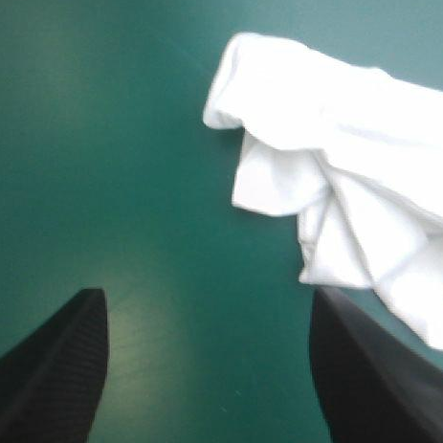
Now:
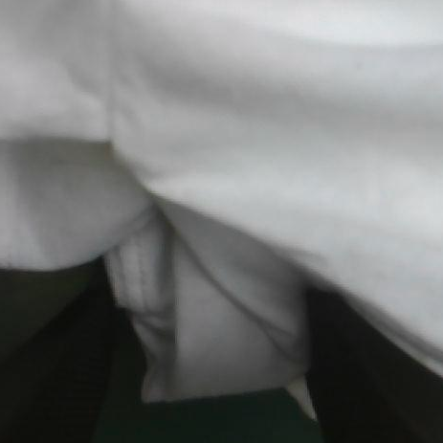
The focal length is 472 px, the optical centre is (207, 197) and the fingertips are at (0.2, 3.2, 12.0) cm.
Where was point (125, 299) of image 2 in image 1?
[303, 235]
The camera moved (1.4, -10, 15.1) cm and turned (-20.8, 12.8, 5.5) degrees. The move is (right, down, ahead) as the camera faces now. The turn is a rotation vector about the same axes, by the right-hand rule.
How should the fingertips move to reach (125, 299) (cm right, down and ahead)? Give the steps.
Match in image 1: (303, 235)
Lens distortion: small
Without the rotation = (303, 235) rotated by (20.8, -12.8, -5.5) degrees = (192, 56)
Shift in y = 56 − 299 = -243 px
Pixels from centre = 56 − 197 = -141 px
Depth = (focal length × move down − pixels from centre × move ahead) / shift = (472 × (-10) − (-141) × 15.1) / (-243) = (-4720 − (-2129.1)) / (-243) = -2590.9 / (-243) = 10.7 cm
Right of the camera = (x − centre x) × depth / focal length = (125 − 207) × 10.7 / 472 = -1.9 cm
Down from the camera = (y − centre y) × depth / focal length = (299 − 197) × 10.7 / 472 = 2.3 cm
Offset = (right, down, depth) − fingertips = (-1.9, 2.3, 10.7) − (0.2, 3.2, 12.0) = (-2.1, -0.9, -1.3) cm
Between the fingers? maybe
